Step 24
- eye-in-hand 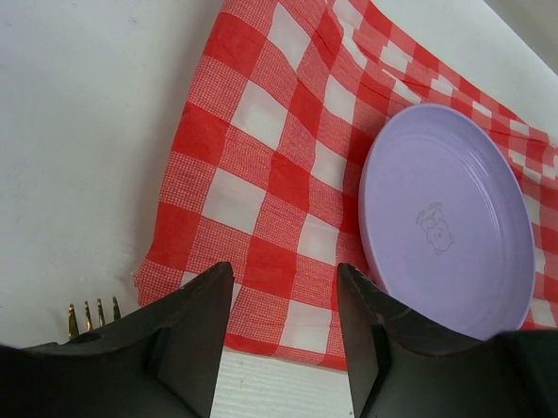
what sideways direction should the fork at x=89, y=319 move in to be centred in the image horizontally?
right
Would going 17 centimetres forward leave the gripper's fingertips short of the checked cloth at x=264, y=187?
No
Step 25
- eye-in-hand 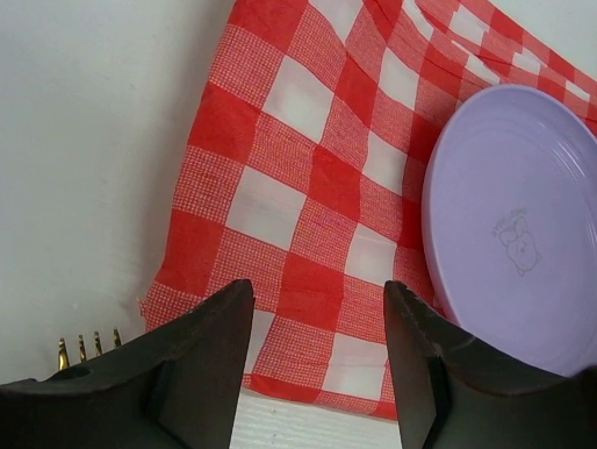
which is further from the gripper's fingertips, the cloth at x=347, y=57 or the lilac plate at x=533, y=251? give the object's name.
lilac plate
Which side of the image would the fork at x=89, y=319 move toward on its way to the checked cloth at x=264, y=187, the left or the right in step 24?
right
